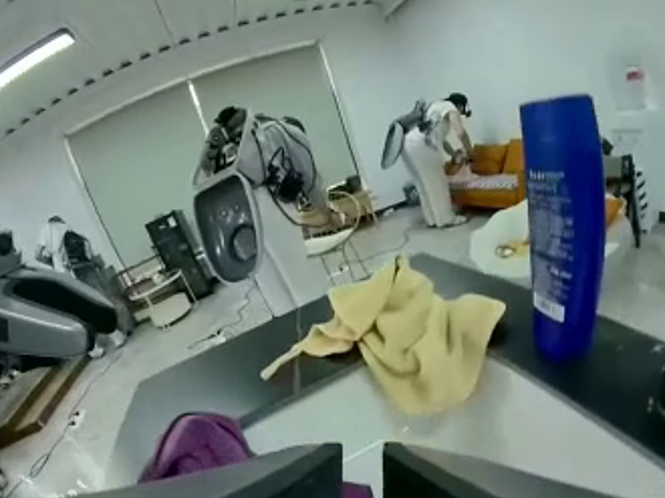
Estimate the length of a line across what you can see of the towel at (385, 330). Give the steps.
Real span ≈ 12.5 cm
Edges: (374, 376), (404, 257)
Span in pixels = √((404 - 374)² + (376 - 257)²) = 123 px
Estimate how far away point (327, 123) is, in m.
3.978
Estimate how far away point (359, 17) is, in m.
3.396
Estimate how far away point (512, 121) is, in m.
2.754
